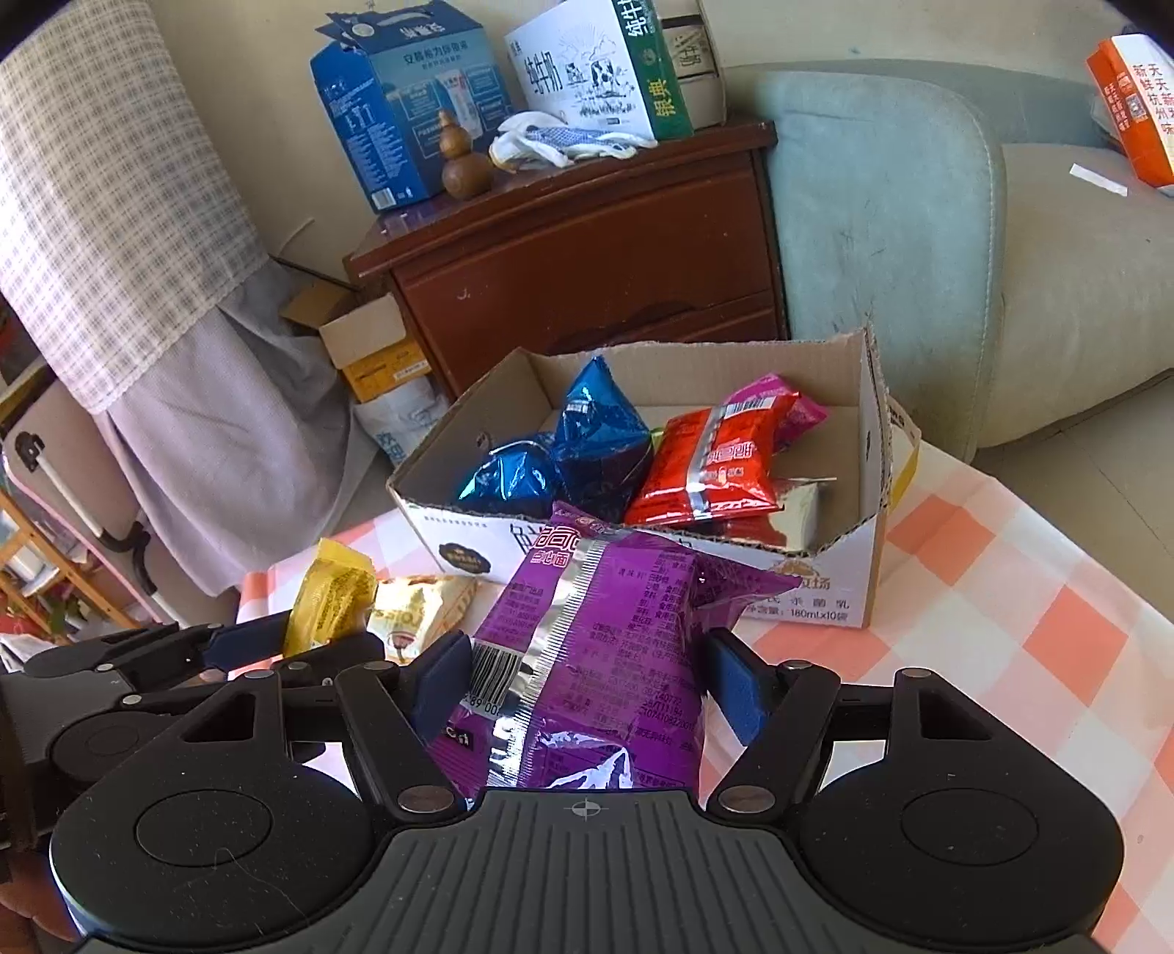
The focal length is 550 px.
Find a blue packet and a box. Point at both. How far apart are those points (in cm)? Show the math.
Blue packet: at (601, 452), depth ≈ 29.5 cm
Box: at (389, 71), depth ≈ 49.3 cm
Gap in the image plane ≈ 58.0 cm
Depth gap = 49.3 - 29.5 = 19.8 cm
Distance = √(gap in the image plane² + depth gap²) = √(58.0² + 19.8²) = 61.3 cm
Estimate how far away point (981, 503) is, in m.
0.287
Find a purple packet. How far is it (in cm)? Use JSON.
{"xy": [585, 693], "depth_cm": 11.6}
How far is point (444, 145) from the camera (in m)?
0.473
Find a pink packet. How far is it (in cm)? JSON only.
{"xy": [805, 412], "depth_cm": 33.3}
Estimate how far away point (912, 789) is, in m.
0.052
